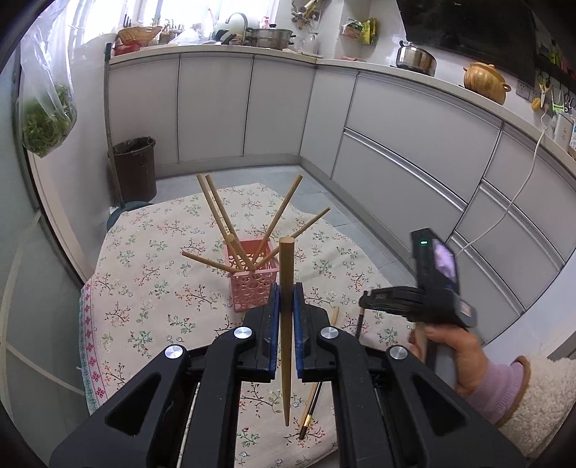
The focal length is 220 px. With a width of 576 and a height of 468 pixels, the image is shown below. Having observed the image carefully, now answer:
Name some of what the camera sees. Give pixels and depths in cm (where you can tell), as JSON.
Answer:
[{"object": "floral tablecloth", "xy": [143, 288], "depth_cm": 35.3}, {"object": "pink perforated holder", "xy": [251, 284], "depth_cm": 32.9}, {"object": "bamboo chopstick", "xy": [286, 324], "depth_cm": 11.5}, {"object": "fleece cuff", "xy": [532, 388]}]

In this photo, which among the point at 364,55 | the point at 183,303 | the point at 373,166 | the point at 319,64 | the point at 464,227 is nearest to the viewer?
the point at 183,303

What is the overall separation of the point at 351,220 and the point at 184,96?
112.0 centimetres

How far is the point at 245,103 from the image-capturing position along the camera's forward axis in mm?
1102

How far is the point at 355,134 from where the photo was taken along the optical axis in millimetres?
1003

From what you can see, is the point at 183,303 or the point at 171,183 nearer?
the point at 183,303

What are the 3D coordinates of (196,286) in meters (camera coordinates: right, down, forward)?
(-0.172, 0.095, 0.384)

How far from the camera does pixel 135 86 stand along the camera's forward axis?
2.401ft

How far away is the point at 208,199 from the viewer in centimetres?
32.4

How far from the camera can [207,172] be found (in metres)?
1.272

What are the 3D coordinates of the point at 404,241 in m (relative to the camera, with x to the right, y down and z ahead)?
(0.507, 0.025, 0.881)

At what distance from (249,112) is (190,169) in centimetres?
49.3

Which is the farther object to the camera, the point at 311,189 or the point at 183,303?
the point at 311,189

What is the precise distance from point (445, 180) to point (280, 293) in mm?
813

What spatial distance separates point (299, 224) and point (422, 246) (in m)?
0.378

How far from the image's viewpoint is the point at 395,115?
76.0cm

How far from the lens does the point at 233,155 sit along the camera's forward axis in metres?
1.302

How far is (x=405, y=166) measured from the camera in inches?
31.22
